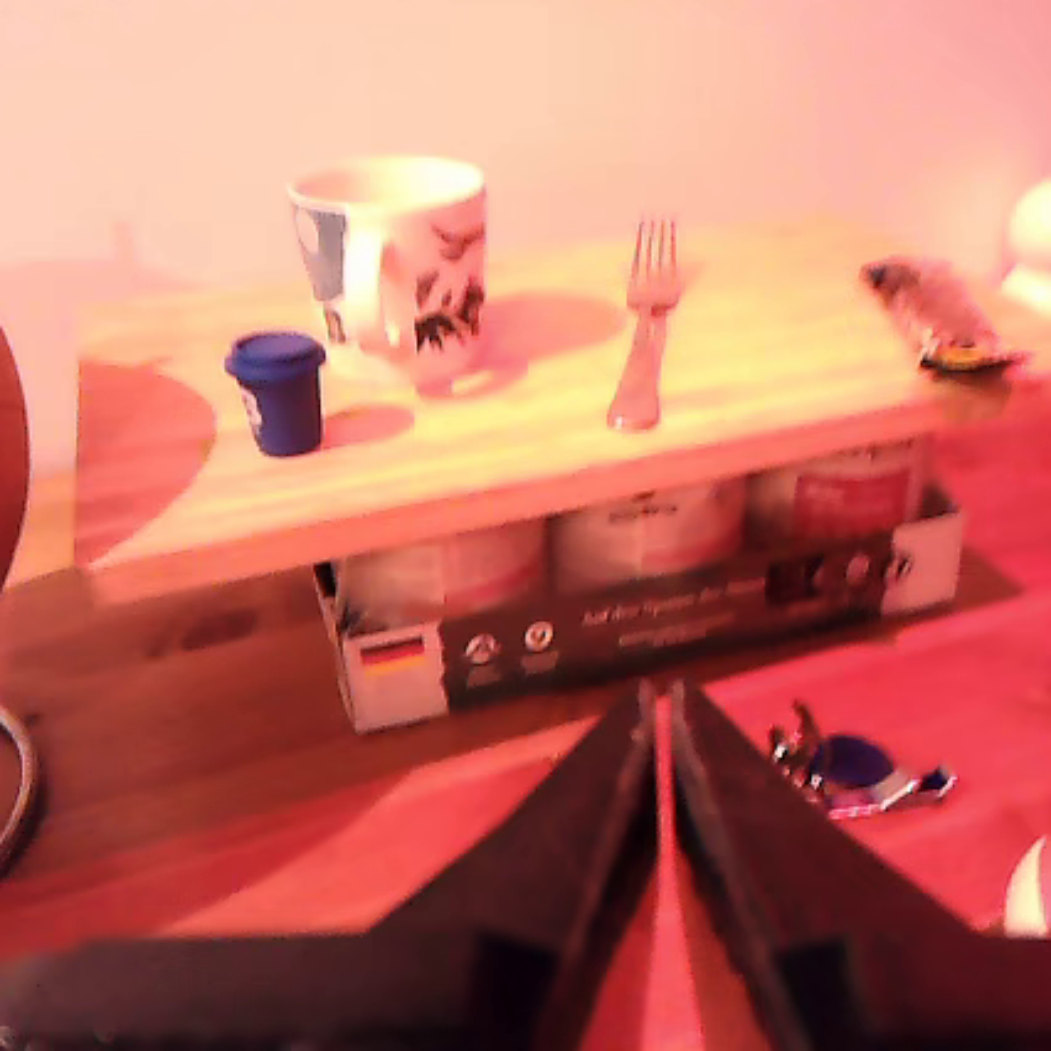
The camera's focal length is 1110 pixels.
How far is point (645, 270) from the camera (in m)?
0.613
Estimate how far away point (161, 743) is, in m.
0.497
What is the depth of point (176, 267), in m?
0.701
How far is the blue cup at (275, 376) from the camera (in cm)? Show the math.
Real span ≈ 4.7 cm
Opposite edges: (275, 331), (275, 455)
Apparent span = 455 - 331 = 124 px
Depth = focal length * real span / apparent span = 1110 * 4.7 / 124 = 42.1 cm
